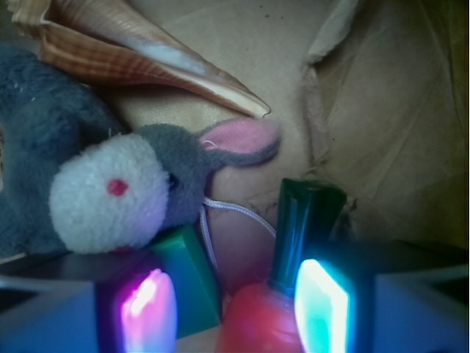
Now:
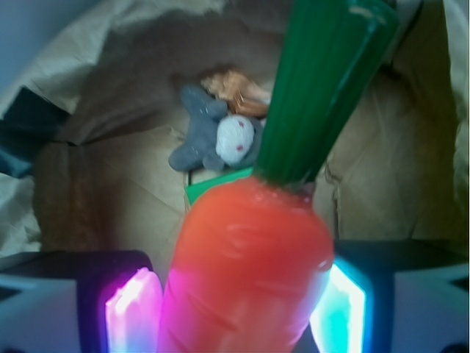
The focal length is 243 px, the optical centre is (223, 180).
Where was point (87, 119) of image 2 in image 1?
out of view
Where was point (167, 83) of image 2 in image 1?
out of view
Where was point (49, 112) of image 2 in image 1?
out of view
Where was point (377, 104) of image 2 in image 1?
[425, 19]
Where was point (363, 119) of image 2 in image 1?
[401, 53]
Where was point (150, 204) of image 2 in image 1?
out of view
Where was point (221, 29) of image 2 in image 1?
out of view
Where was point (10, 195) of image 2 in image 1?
out of view
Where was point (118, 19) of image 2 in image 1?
out of view
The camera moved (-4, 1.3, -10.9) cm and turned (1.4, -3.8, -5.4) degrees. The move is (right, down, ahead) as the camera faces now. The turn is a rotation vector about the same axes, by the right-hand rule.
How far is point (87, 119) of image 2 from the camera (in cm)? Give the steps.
In image 1: out of view, so can't triangulate
Depth by eye ≈ 18.1 cm
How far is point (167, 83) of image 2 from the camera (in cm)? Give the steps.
In image 1: out of view, so can't triangulate
Depth by eye ≈ 18.0 cm
